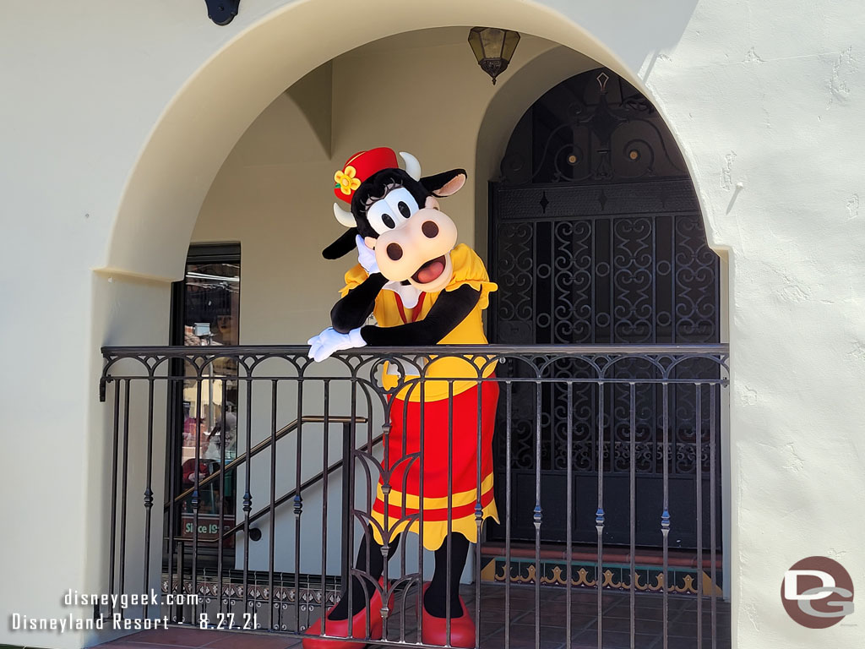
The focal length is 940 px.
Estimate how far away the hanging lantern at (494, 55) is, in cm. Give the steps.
Endpoints: (494, 27), (494, 84)
Real size: about 33.1 cm
Apparent size = 84 - 27 = 57 px
Distance from the camera = focal length * real size / apparent size = 940 * 33.1 / 57 = 545.9 cm
